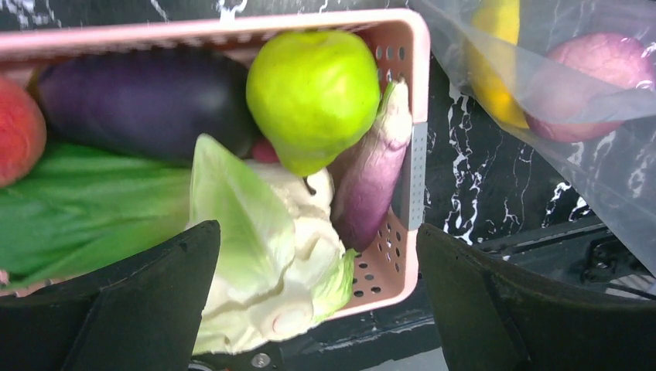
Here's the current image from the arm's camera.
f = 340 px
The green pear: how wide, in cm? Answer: 6.9cm.
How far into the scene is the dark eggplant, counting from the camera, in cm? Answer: 17.9cm.
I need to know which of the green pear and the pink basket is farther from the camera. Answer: The pink basket.
